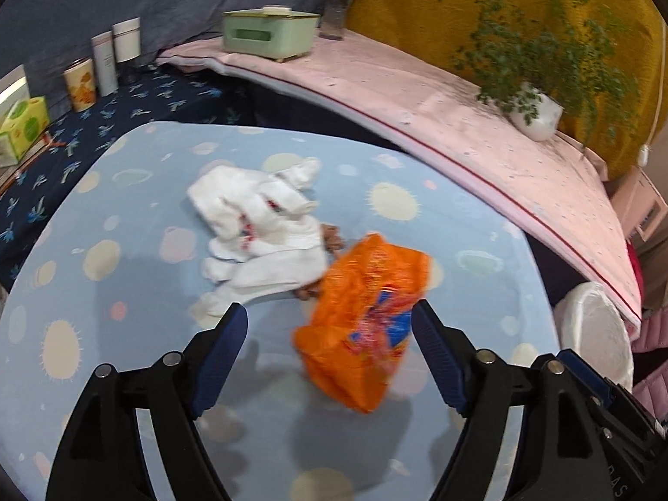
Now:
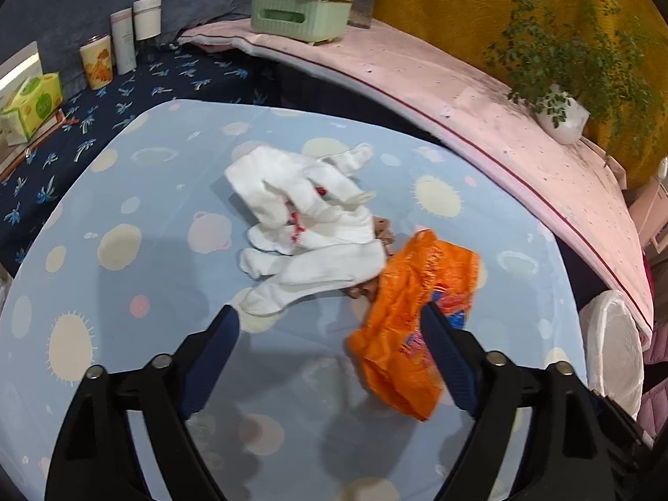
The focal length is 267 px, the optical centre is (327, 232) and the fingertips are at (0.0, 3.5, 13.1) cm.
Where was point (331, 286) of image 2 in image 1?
[279, 289]
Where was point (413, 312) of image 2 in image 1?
[356, 311]
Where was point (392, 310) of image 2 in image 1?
[336, 309]
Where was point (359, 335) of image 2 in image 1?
[302, 333]
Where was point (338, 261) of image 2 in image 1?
[281, 266]
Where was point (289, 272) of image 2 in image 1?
[239, 277]
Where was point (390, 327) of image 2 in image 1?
[333, 325]
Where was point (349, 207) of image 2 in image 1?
[295, 217]
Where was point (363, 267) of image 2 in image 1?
[305, 270]
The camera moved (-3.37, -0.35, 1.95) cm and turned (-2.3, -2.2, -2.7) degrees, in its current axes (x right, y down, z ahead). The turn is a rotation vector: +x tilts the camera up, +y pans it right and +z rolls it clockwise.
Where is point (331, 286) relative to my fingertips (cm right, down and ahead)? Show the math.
Same point in image 1: (279, 289)
Lens distortion: small
With the camera's turn undone = (279, 289) rotated by (2.3, 2.2, 2.7) degrees = (287, 276)
Parallax in x = 287 - 331 = -44 px
Pixels from centre = 287 - 327 = -40 px
Depth = (focal length * move right - pixels from centre * move ahead) / parallax = (267 * (-3.37) - (-40) * 1.95) / (-44) = (-899.79 - (-78)) / (-44) = -821.79 / (-44) = 18.7 cm
Right of the camera = (x - centre x) * depth / focal length = (331 - 327) * 18.7 / 267 = 0.3 cm
Down from the camera = (y - centre y) * depth / focal length = (286 - 232) * 18.7 / 267 = 3.8 cm
From the fingertips = (right, down, depth) - fingertips = (0.3, 3.8, 18.7) - (0.0, 3.5, 13.1) = (0.3, 0.3, 5.6) cm
Would closing now pinch that exact spot? no
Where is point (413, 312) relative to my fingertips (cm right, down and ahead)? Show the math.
Same point in image 1: (356, 311)
Lens distortion: too large to triangulate
Estimated depth: about 17.5 cm
Right of the camera: about 6.1 cm
Down from the camera: about 5.6 cm
From the fingertips = (right, down, depth) - fingertips = (6.1, 5.6, 17.5) - (0.0, 3.5, 13.1) = (6.1, 2.1, 4.4) cm
Would closing now pinch that exact spot? no
